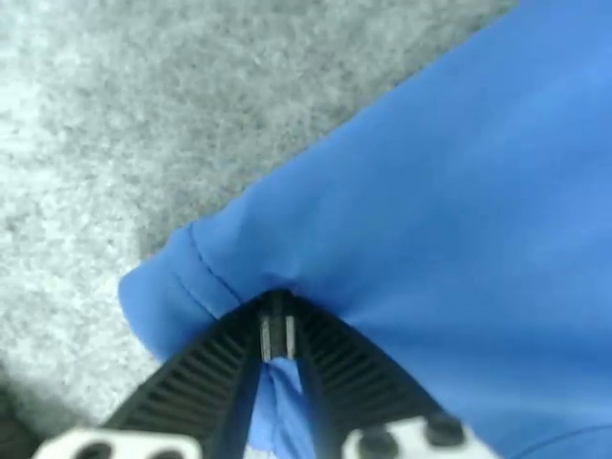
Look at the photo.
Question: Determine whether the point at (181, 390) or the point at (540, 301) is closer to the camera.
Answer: That would be the point at (181, 390).

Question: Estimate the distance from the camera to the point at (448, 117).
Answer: Its depth is about 4.5in.

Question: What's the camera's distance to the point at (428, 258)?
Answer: The point at (428, 258) sits about 5.1in away.

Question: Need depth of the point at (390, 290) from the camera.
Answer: 5.2in.

